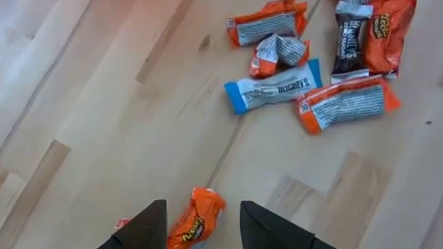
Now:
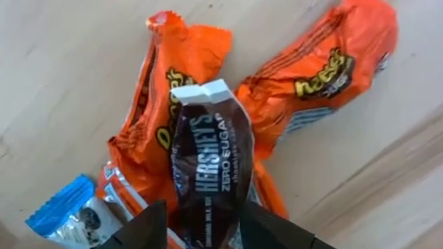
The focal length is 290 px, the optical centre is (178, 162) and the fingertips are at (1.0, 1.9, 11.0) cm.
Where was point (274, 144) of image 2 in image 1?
out of view
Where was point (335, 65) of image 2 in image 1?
[197, 223]
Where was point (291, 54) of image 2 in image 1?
[180, 221]
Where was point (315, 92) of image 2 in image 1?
[191, 237]
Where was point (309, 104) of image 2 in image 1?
[193, 242]
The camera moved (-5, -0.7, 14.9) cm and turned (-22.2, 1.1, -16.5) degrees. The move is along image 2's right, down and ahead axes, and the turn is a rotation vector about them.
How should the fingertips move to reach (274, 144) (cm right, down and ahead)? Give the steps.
Same point in image 1: out of view, so can't triangulate
Depth by eye ≈ 11.8 cm
Right of the camera = (x − centre x) × depth ÷ focal length = (274 − 178) × 11.8 ÷ 290 = 3.9 cm
Down from the camera = (y − centre y) × depth ÷ focal length = (144 − 162) × 11.8 ÷ 290 = -0.7 cm
Offset = (right, down, depth) − fingertips = (3.9, -0.7, 11.8) − (1.0, 1.9, 11.0) = (2.9, -2.6, 0.8) cm
Would the fingertips close on that exact spot? no
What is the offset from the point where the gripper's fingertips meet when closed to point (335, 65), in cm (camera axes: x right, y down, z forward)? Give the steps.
Same point in image 1: (197, 223)
Lens distortion: small
Corrected for the turn = (197, 223) rotated by (22.2, -1.1, 16.5) degrees = (190, 113)
Shift in x = 190 − 335 = -145 px
Pixels from centre = 190 − 178 = 12 px
Depth = (focal length × move right − pixels from centre × move ahead) ÷ shift = (290 × (-5) − 12 × 14.9) ÷ (-145) = (-1450 − 178.8) ÷ (-145) = -1628.8 ÷ (-145) = 11.2 cm
Right of the camera = (x − centre x) × depth ÷ focal length = (335 − 178) × 11.2 ÷ 290 = 6.1 cm
Down from the camera = (y − centre y) × depth ÷ focal length = (65 − 162) × 11.2 ÷ 290 = -3.7 cm
Offset = (right, down, depth) − fingertips = (6.1, -3.7, 11.2) − (1.0, 1.9, 11.0) = (5.1, -5.6, 0.2) cm
Would the fingertips close on that exact spot? no
